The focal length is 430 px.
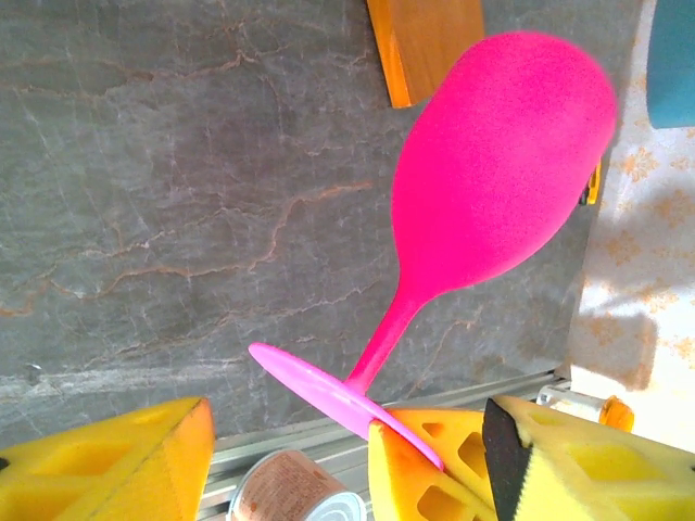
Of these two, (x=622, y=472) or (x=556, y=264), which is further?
(x=556, y=264)

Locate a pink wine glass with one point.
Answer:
(501, 163)

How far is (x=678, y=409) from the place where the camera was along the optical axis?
65.3 cm

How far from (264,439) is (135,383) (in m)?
0.108

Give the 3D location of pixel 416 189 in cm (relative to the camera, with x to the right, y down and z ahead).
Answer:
(2.9, -2.8, 16.6)

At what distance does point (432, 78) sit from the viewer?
33.6 centimetres

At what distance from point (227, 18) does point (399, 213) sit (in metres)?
0.162

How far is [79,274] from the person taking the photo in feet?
0.691

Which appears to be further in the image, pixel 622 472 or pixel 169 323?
pixel 169 323

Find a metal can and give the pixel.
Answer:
(288, 488)

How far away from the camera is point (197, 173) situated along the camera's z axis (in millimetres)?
243

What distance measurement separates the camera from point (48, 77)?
0.190m

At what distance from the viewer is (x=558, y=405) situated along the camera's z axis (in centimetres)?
63.5

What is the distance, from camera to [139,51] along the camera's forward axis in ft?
0.698

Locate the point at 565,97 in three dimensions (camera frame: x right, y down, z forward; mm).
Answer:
(85, -63, 161)

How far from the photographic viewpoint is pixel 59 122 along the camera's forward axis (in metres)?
0.195

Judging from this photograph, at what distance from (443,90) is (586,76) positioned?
5.4 centimetres

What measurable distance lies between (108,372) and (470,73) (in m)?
0.230

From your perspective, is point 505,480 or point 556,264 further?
point 556,264
